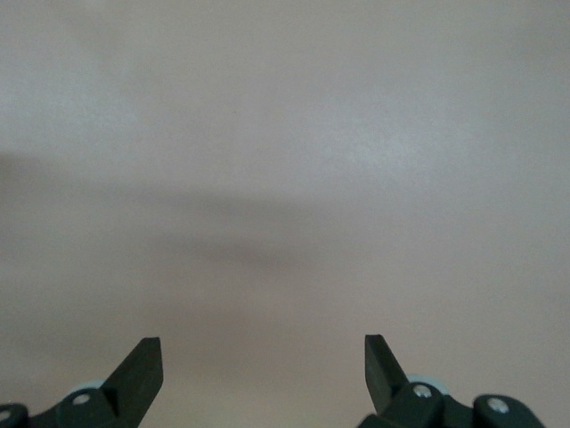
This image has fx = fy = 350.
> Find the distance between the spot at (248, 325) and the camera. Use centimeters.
63.8
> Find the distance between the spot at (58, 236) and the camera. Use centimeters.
65.3
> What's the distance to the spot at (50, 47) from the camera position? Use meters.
0.610
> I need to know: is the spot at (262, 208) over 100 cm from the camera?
no
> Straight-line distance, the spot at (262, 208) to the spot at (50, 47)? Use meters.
0.475
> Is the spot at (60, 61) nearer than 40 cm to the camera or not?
no
